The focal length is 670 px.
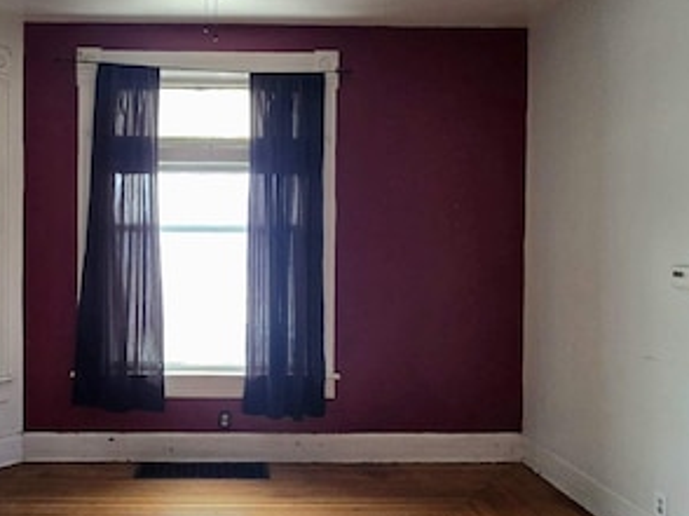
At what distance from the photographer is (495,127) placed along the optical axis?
4.32m

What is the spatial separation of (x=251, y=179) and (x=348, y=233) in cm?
67

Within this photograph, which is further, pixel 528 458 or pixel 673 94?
pixel 528 458

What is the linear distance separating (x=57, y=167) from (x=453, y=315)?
2.56 m

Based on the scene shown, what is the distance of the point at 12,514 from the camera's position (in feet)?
9.93

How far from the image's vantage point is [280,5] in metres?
3.66

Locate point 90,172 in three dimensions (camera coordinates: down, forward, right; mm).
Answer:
(-506, 3757, -1510)

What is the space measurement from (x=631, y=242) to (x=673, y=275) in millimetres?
322

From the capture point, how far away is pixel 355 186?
416cm

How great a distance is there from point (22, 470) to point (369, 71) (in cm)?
311

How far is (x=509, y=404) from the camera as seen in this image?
4372 millimetres

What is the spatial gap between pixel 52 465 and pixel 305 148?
2.39 meters

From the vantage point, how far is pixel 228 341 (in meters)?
4.06

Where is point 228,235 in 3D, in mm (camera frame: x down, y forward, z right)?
(-135, 4028, -725)

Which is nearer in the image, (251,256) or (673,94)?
(673,94)

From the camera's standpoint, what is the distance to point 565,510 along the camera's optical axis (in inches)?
143

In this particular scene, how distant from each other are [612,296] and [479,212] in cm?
105

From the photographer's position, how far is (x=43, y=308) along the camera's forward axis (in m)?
3.75

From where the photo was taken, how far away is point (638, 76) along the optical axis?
330 cm

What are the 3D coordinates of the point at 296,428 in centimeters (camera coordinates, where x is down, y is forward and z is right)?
(103, 409, -32)
